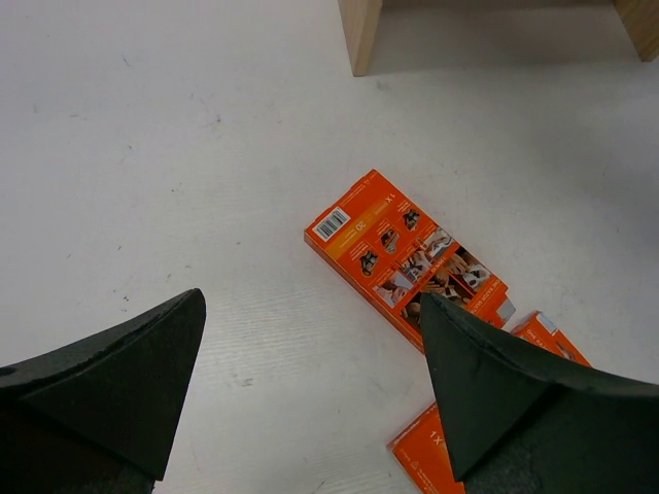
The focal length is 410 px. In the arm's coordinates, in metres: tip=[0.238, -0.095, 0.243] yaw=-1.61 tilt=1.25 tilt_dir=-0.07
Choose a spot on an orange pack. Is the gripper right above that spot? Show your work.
Orange pack: pixel (374, 236)
Going straight down, the gripper lands at: (301, 361)
Gap right in the image ≈ 0.065 m
Gap up in the image ≈ 0.113 m
Image right, in the arm's axes = (cos(yaw), sin(yaw)) = (cos(-1.61), sin(-1.61)) = (-0.039, -0.999)
Image up, in the arm's axes = (-sin(yaw), cos(yaw)) = (0.999, -0.039)
Move = gap right × image right + gap up × image up = 0.065 × (-0.039, -0.999) + 0.113 × (0.999, -0.039) = (0.110, -0.069) m
Goal = tip + move = (0.238, -0.095) + (0.110, -0.069) = (0.348, -0.164) m
Length of the move = √(0.110² + (-0.069)²) = 0.130 m
Lined up (within 0.02 m)? 0.130 ≥ 0.02, so no
